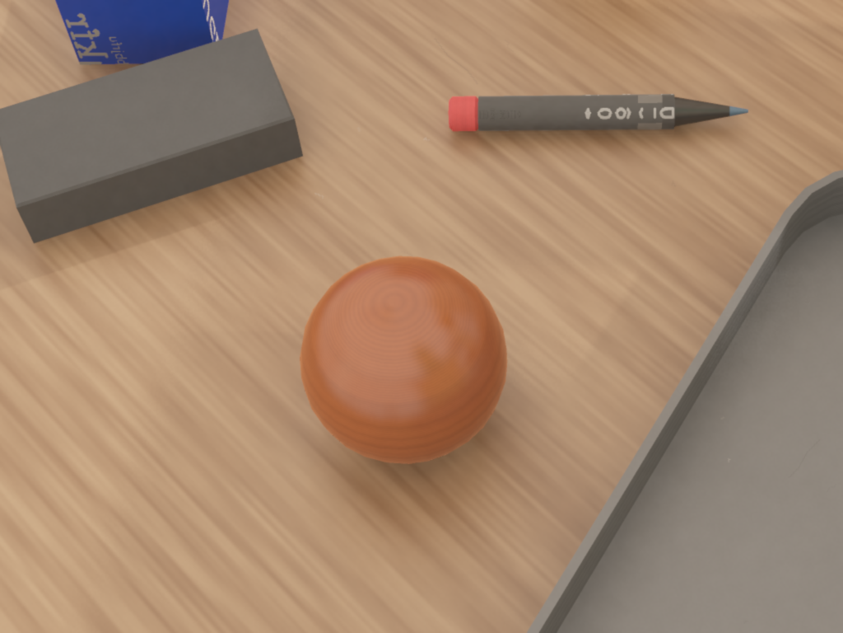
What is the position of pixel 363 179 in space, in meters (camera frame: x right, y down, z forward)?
(-0.019, -0.044, 0.489)

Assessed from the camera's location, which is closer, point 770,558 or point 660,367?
point 770,558

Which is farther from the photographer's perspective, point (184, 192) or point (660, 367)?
point (184, 192)

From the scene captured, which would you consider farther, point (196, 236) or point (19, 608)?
point (196, 236)

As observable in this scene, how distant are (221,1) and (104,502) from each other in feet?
0.62

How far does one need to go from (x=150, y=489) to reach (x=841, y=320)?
0.21 metres

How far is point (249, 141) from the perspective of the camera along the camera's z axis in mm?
481

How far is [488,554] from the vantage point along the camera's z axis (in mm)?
413

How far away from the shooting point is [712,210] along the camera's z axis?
1.546 ft

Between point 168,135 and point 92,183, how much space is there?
2.8 centimetres

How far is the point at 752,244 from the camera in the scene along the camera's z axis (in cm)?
46.3

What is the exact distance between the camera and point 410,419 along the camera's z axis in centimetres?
39.2

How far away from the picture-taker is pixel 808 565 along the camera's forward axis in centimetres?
40.1

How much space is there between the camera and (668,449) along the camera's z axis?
423mm

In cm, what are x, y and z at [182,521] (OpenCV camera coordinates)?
(-6.7, 5.7, 42.6)

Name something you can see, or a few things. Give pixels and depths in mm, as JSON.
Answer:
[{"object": "ball", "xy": [403, 359], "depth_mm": 388}]

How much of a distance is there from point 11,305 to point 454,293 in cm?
15.5

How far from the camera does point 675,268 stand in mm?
460
